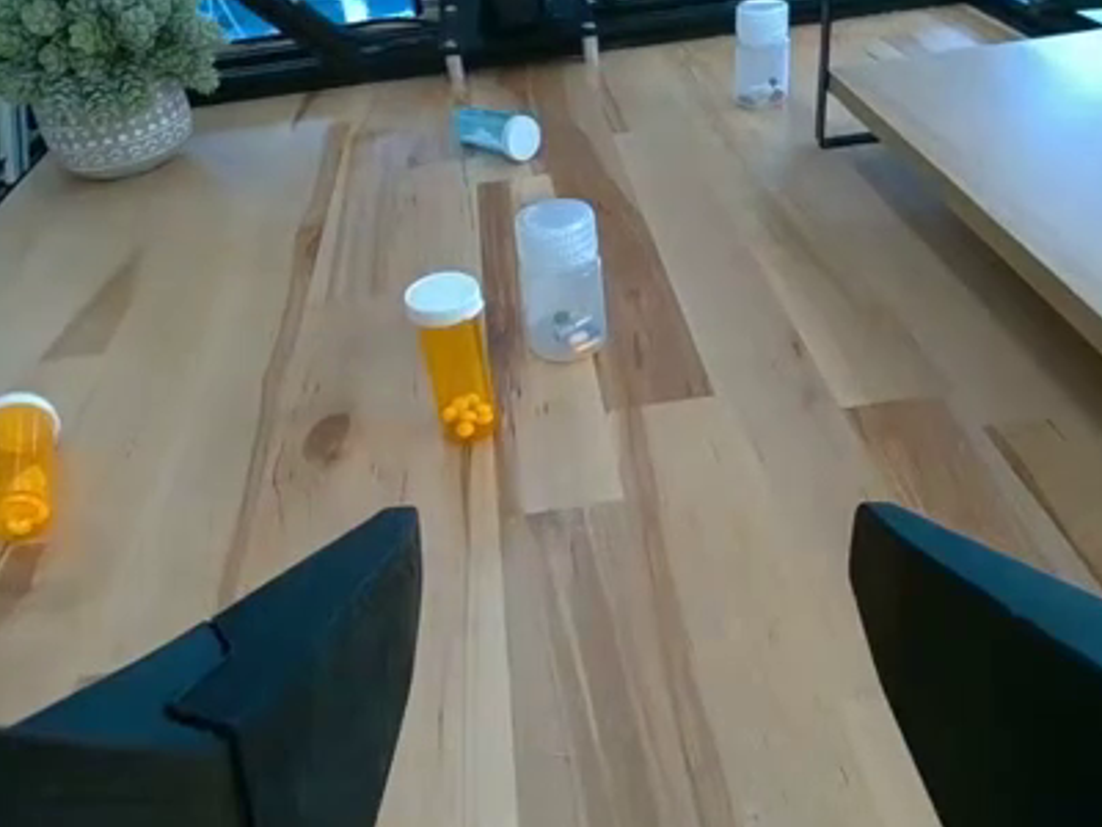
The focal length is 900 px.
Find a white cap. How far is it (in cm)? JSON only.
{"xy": [442, 299], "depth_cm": 31.1}
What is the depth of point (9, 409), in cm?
34.9
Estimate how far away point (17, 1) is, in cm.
51.5
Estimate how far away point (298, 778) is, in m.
0.068
